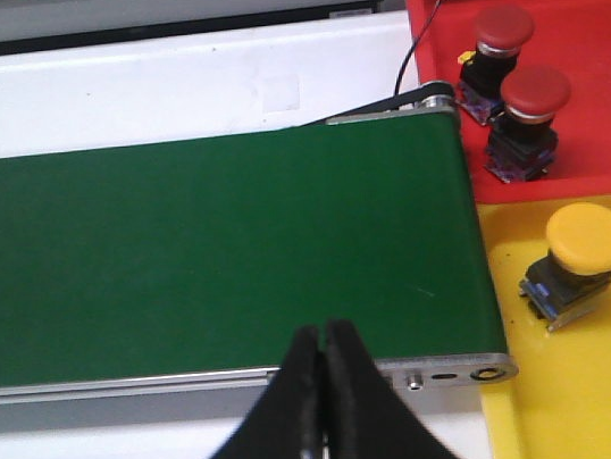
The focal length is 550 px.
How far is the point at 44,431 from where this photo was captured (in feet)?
1.085

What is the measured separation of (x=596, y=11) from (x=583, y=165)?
16.4cm

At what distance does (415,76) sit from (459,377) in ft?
0.839

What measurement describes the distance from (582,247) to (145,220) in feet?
0.745

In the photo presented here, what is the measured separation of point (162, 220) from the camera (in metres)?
0.316

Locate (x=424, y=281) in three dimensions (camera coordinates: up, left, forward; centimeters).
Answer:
(-2.5, -5.8, 26.9)

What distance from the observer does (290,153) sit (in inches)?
12.87

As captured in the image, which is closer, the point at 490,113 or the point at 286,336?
the point at 286,336

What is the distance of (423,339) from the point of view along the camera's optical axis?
0.253m

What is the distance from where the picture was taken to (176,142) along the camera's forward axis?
1.134ft

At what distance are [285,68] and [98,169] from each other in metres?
0.196

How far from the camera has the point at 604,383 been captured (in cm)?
29.1

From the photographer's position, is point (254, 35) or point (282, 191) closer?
point (282, 191)

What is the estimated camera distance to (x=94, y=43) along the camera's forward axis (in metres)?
0.533

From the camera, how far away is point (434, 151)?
0.310 meters

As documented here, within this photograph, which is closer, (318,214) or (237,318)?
(237,318)

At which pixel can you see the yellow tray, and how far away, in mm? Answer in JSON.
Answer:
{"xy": [595, 411], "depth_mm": 284}

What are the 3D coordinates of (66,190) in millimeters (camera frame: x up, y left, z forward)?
(23, 142, 338)
